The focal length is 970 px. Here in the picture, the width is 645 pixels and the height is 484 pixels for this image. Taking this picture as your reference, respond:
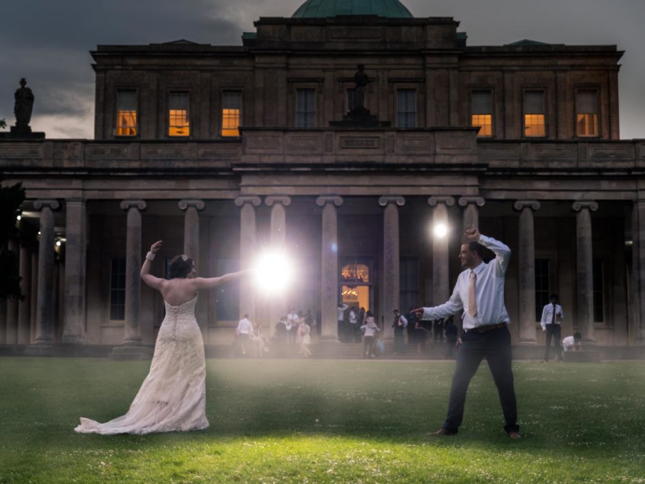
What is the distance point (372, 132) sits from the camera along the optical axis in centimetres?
4509

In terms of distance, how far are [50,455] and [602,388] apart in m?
14.3

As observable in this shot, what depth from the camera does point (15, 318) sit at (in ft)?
169

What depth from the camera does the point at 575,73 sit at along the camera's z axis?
178ft

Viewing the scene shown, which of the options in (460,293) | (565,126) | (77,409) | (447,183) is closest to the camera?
(460,293)

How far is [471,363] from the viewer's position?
1322 cm

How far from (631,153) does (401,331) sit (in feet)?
47.8

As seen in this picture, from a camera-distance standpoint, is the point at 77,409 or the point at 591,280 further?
the point at 591,280

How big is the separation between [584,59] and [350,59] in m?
13.1

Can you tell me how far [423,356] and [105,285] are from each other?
20559 millimetres

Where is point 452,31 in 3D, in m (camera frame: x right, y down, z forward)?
(7.15, -11.54, 53.46)

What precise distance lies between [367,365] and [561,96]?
27.4 metres

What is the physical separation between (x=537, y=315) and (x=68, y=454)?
1708 inches

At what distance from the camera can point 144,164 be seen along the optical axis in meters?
46.5

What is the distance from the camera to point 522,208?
46.0 meters

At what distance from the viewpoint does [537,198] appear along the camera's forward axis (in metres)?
46.1

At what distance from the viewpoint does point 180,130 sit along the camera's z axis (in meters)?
54.3

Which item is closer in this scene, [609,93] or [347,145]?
[347,145]

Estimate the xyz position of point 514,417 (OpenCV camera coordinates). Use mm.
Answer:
(2595, 2365, 13175)

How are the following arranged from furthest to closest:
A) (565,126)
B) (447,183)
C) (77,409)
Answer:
(565,126) > (447,183) > (77,409)

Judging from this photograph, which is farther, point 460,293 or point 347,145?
point 347,145

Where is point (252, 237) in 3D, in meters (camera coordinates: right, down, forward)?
(-3.22, -0.19, 44.72)

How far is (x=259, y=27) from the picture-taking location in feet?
176
